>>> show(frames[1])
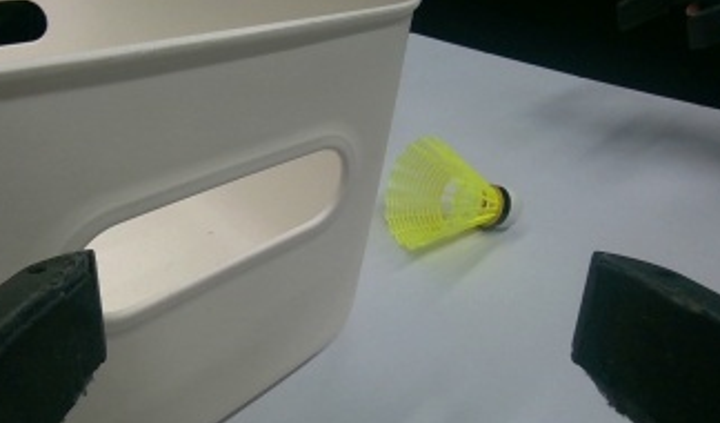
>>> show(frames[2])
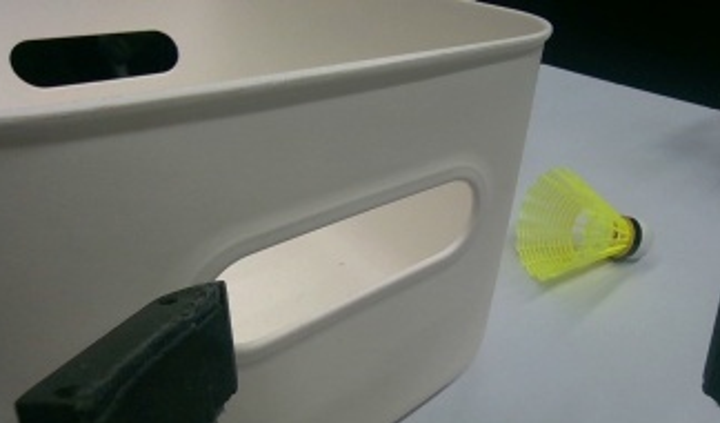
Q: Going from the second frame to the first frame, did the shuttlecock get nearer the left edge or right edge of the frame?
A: left edge
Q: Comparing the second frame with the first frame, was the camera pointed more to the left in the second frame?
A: yes
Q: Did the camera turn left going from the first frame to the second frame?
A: yes
